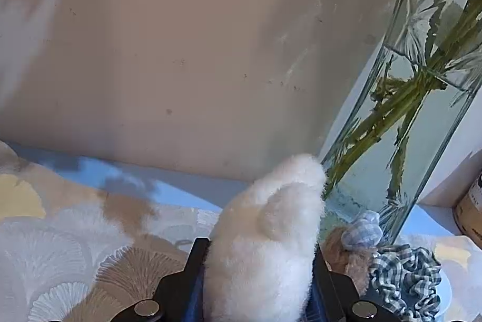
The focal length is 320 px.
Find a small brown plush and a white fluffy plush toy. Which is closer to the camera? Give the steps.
Small brown plush: pixel (352, 262), depth ≈ 16.4 cm
White fluffy plush toy: pixel (258, 267), depth ≈ 8.2 cm
Compare the depths: 8.2 < 16.4
Closer to the camera: white fluffy plush toy
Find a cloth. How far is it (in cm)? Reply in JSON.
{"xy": [402, 272], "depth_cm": 16.3}
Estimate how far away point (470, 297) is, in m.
0.233
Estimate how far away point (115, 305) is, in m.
0.148
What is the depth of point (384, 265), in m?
0.164
